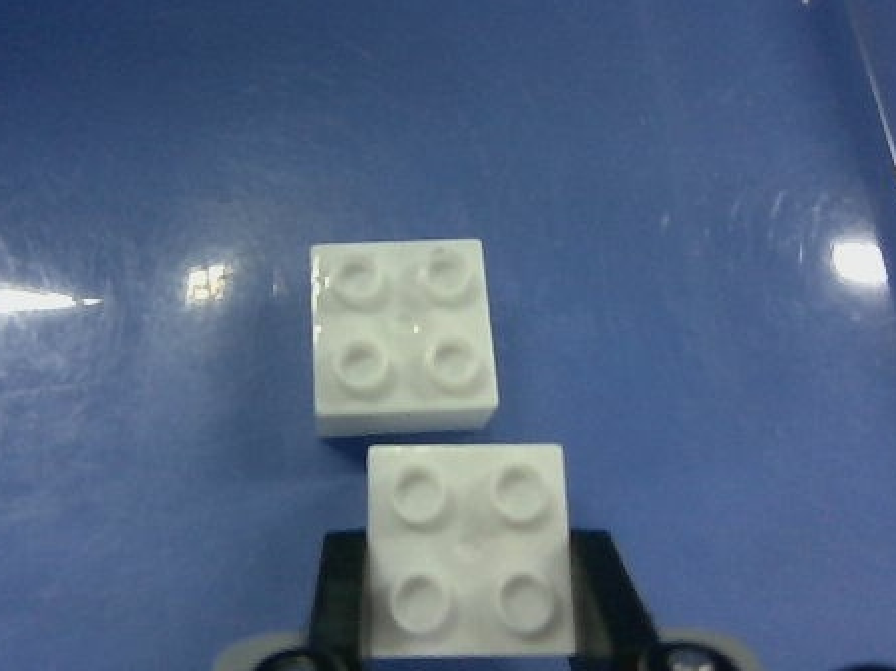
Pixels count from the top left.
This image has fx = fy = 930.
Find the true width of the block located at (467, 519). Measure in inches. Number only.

1.2

